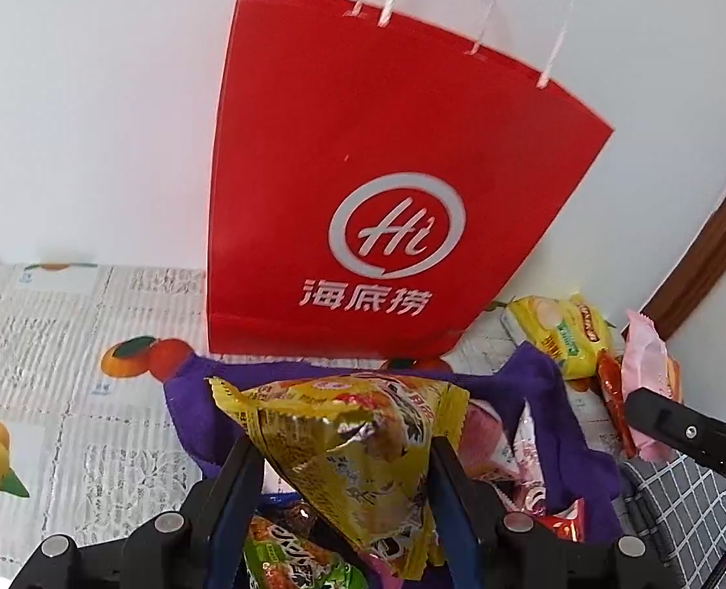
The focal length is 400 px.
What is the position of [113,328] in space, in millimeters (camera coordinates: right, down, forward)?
(-217, 24, 300)

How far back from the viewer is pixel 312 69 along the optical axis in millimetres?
161

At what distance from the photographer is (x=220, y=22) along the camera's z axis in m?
0.235

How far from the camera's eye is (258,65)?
0.507 ft

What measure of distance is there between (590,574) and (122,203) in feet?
1.307

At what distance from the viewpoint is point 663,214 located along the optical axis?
0.448 meters

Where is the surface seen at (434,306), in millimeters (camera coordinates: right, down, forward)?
(56, 9, 308)

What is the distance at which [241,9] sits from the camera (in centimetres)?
13.2

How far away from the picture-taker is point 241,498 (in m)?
0.081

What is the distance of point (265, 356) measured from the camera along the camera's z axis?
0.327 metres

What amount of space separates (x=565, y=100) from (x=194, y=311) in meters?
0.335

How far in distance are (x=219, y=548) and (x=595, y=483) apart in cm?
34.2

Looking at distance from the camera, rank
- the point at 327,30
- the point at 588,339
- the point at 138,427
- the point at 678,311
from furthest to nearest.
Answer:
the point at 678,311
the point at 588,339
the point at 138,427
the point at 327,30

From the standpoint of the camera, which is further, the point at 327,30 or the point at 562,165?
the point at 562,165

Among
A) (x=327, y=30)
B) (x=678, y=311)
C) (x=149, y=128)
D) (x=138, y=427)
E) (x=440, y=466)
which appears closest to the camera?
(x=440, y=466)

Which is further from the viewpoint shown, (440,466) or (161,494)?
(161,494)

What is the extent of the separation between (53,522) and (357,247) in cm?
27.1

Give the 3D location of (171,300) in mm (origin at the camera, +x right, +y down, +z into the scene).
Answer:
(-178, 2, 344)

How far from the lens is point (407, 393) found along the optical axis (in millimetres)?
107

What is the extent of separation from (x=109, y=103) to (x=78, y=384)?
229 millimetres

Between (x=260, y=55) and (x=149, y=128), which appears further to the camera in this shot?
(x=149, y=128)

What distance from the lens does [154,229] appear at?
342mm

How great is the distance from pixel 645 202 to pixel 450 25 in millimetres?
355
